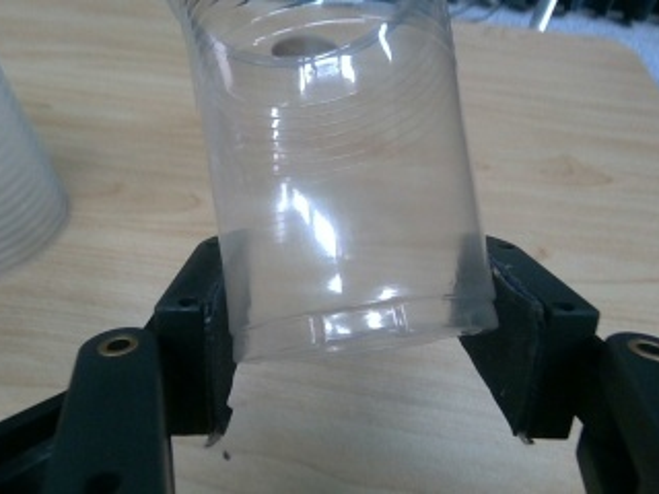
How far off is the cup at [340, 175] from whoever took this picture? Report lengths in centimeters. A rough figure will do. 8cm
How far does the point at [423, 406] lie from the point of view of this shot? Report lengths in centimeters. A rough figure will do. 16cm
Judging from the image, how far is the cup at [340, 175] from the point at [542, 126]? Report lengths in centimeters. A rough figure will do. 25cm
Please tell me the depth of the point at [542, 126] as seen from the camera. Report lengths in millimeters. 280mm
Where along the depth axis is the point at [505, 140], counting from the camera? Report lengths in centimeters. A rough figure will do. 27cm
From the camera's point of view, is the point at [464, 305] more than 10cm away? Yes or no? no
